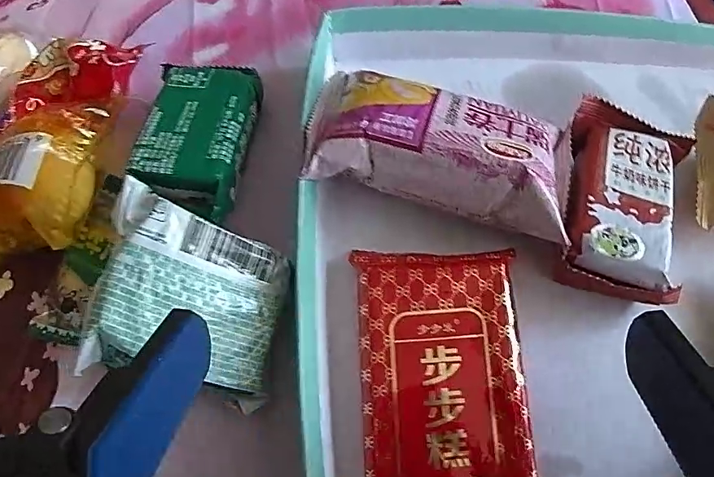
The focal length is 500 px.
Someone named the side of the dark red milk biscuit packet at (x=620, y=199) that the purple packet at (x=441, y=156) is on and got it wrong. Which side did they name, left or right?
right
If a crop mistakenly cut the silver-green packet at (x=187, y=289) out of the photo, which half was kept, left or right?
right
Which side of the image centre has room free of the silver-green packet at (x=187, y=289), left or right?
right
